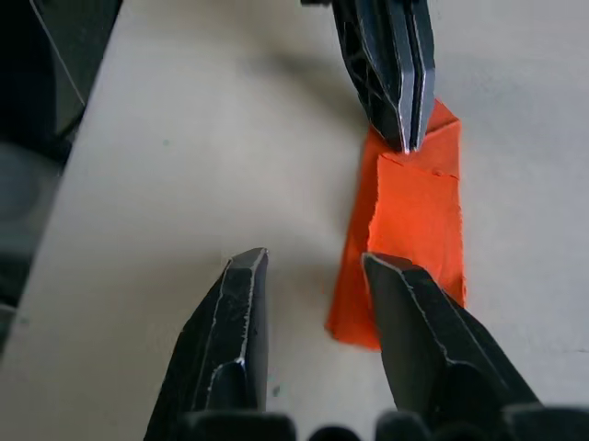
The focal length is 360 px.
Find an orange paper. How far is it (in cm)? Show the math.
Location: (406, 216)
Opposite edges: (352, 214), (461, 237)
Apparent size = √((461 - 352)² + (237 - 214)²) = 111 px
Physical size ≈ 4.1 cm
Distance = focal length × physical size / apparent size = 360 × 4.1 / 111 = 13.3 cm
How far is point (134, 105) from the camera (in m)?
0.143
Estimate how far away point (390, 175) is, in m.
0.139
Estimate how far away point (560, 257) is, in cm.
13.8
